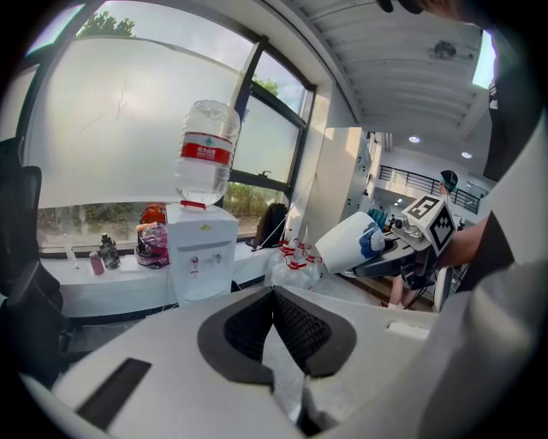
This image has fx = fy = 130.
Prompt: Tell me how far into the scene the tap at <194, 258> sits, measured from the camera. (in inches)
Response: Around 19.5 in.

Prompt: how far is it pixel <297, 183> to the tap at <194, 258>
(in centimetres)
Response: Around 141.7 cm.

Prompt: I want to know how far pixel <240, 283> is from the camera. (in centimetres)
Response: Around 116.3 cm.

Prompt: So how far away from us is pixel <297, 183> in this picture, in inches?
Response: Around 62.6 in.

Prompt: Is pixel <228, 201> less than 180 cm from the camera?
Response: Yes.

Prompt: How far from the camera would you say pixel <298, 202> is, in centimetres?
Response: Around 158.9 cm.

